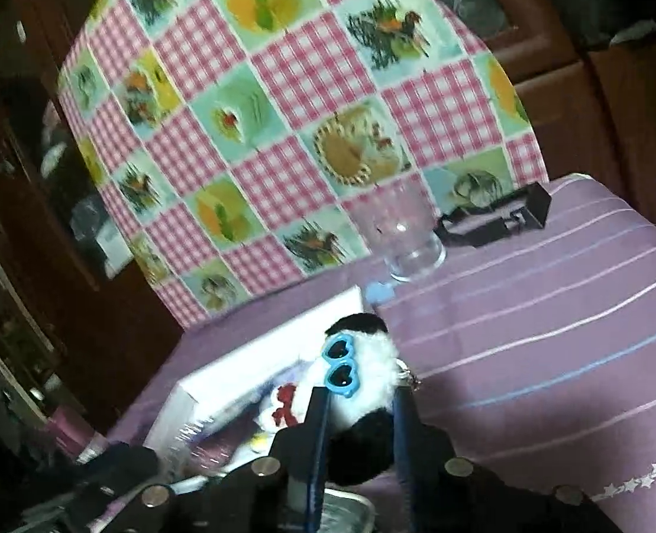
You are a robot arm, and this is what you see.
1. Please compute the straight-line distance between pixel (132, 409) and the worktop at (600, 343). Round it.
About 0.72 m
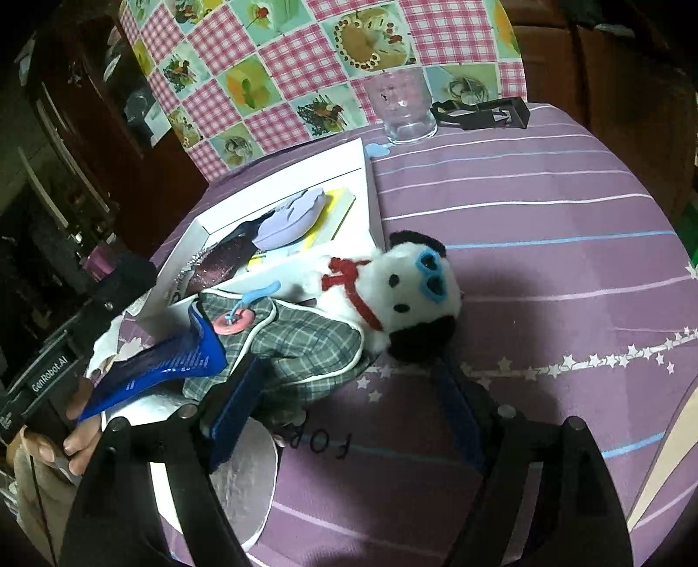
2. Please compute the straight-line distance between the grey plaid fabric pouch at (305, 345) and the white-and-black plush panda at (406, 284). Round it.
About 0.05 m
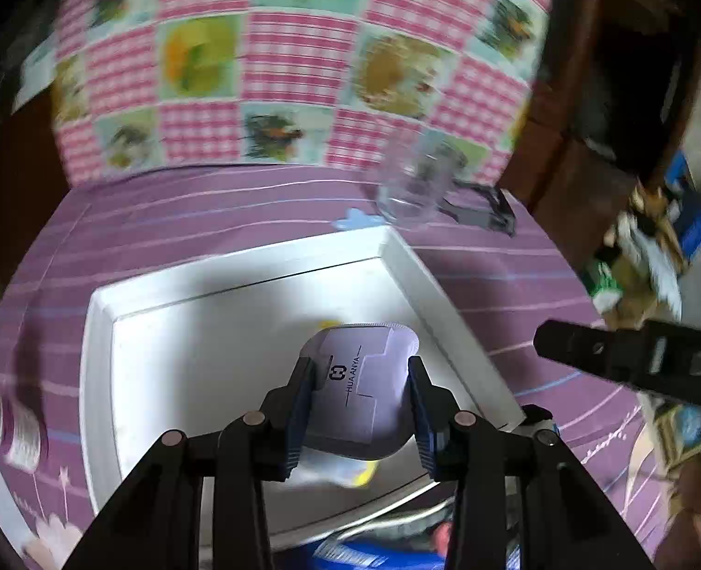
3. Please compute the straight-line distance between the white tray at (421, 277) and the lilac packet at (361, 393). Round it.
About 0.13 m
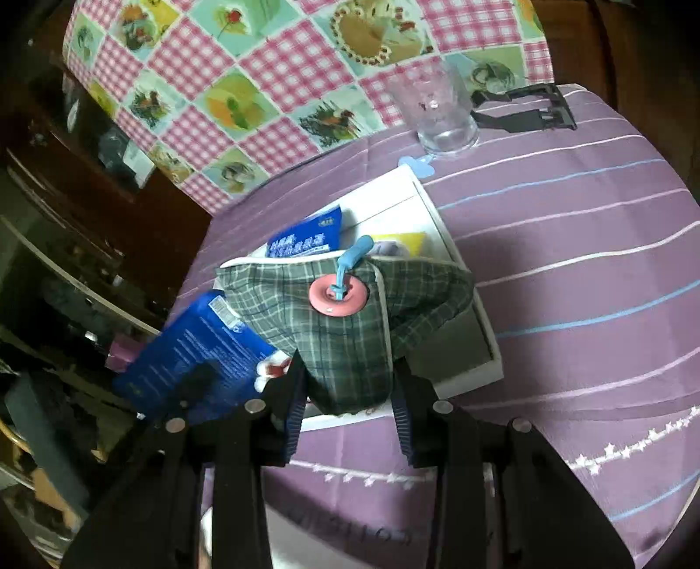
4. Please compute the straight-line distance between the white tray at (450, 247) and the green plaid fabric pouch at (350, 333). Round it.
About 0.09 m
